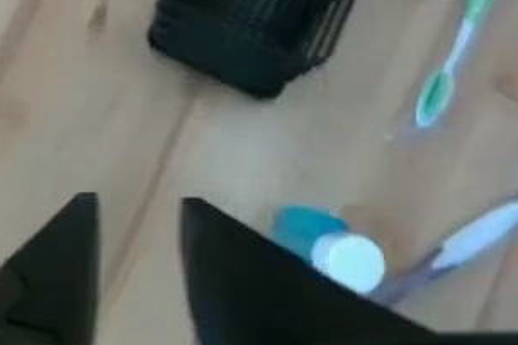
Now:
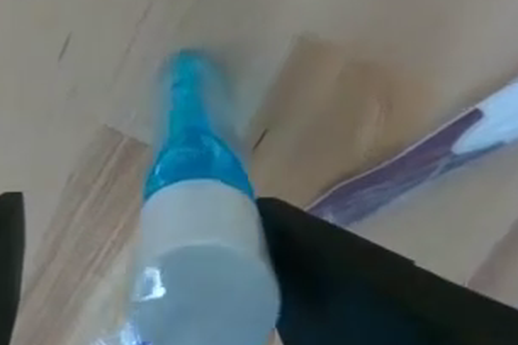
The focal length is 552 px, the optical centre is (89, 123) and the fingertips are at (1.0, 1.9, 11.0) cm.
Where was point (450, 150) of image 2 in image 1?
[430, 269]
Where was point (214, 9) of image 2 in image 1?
[303, 186]
